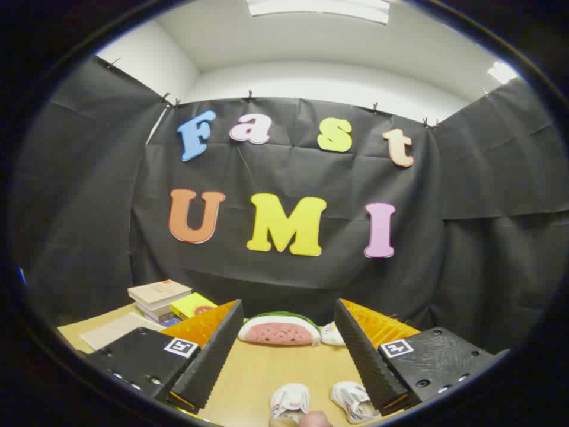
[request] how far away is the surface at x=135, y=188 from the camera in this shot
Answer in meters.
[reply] I'd say 0.882 m.
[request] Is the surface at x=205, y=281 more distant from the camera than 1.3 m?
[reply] No
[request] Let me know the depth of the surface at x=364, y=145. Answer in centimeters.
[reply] Approximately 89.8 cm.
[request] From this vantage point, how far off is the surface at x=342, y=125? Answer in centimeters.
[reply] Approximately 90.7 cm.
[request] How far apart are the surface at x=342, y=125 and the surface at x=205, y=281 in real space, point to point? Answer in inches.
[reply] Approximately 46.2 in.
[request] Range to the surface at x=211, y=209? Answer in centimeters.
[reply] It's 89.1 cm away.
